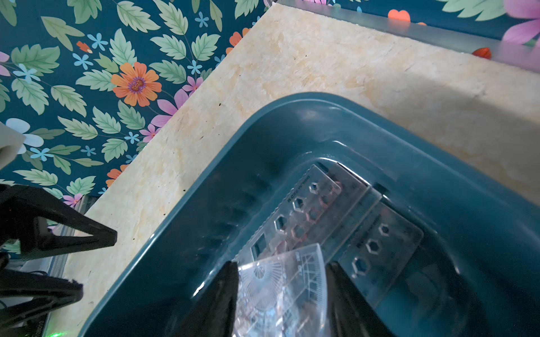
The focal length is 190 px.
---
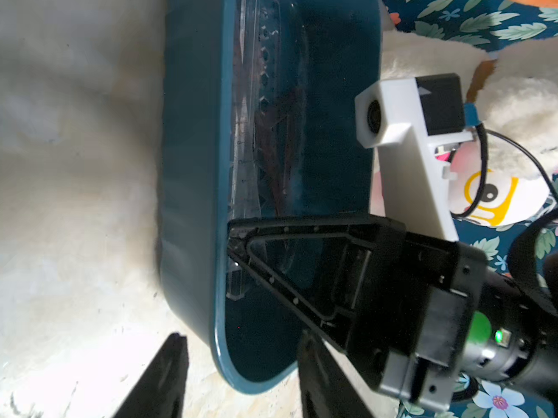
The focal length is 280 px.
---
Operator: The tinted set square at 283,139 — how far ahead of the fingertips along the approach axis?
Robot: About 16.6 centimetres.
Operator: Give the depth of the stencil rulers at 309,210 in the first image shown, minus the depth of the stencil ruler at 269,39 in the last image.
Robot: -4.6 centimetres.
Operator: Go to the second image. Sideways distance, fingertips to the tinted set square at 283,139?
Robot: 3.1 centimetres to the right.
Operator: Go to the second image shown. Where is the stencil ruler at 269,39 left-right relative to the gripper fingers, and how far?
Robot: 1.8 centimetres to the right.
